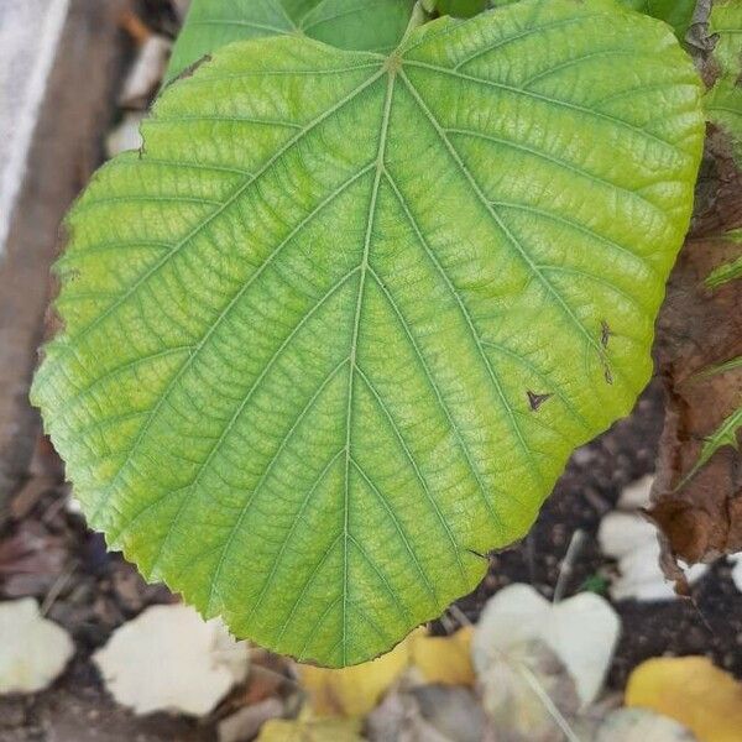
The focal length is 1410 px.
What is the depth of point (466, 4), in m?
0.428
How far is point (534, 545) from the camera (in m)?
0.552
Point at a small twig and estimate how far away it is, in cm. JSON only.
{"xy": [568, 564], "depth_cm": 54.7}
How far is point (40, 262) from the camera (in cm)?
59.2
